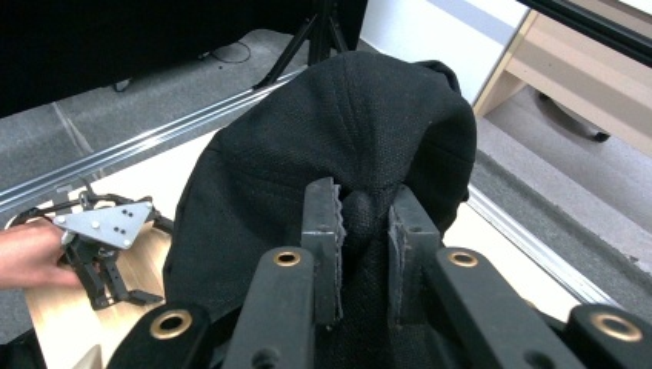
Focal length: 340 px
What's the range from the camera to the spot at pixel (x=339, y=349)?
0.09 m

Identify whichever of the spot at pixel (x=116, y=20) and the spot at pixel (x=103, y=312) lies farther from the camera.
the spot at pixel (x=116, y=20)

Which is further into the scene, the spot at pixel (x=648, y=269) or the spot at pixel (x=331, y=309)?
the spot at pixel (x=648, y=269)

How far into the scene is the spot at pixel (x=529, y=182), counting from the camera?
1.43 m

I want to know how far the spot at pixel (x=594, y=212) is from the camera.
1.37 m

